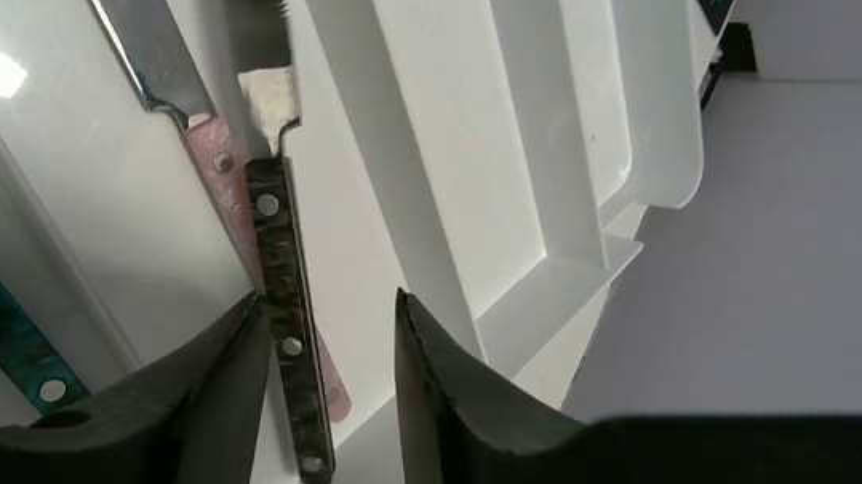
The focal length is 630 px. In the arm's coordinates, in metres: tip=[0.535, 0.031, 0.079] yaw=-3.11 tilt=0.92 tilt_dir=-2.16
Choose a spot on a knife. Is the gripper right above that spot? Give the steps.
Knife: pixel (264, 187)
Going straight down, the gripper lands at: (226, 265)
Offset right in the picture ≈ 0.000 m
Offset up in the picture ≈ 0.026 m
Picture right, in the arm's axes = (cos(yaw), sin(yaw)) = (cos(-3.11), sin(-3.11)) = (-1.000, -0.032)
Picture up, in the arm's axes = (-sin(yaw), cos(yaw)) = (0.032, -1.000)
Move = offset right × picture right + offset up × picture up = 0.000 × (-1.000, -0.032) + 0.026 × (0.032, -1.000) = (0.001, -0.026) m
Goal = tip + move = (0.535, 0.031) + (0.001, -0.026) = (0.536, 0.005) m
Length of the move = √(0.001² + (-0.026)²) = 0.026 m
Lined up (within 0.02 m)? 0.026 ≥ 0.02, so no
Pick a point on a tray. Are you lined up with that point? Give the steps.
Tray: pixel (549, 85)
Going straight down, the gripper lands at: (226, 265)
Offset right in the picture ≈ 0.130 m
Offset up in the picture ≈ 0.059 m
Picture right, in the arm's axes = (cos(yaw), sin(yaw)) = (cos(-3.11), sin(-3.11)) = (-1.000, -0.032)
Picture up, in the arm's axes = (-sin(yaw), cos(yaw)) = (0.032, -1.000)
Move = offset right × picture right + offset up × picture up = 0.130 × (-1.000, -0.032) + 0.059 × (0.032, -1.000) = (-0.128, -0.063) m
Goal = tip + move = (0.535, 0.031) + (-0.128, -0.063) = (0.407, -0.032) m
Length of the move = √((-0.128)² + (-0.063)²) = 0.143 m
Lined up (within 0.02 m)? 0.143 ≥ 0.02, so no
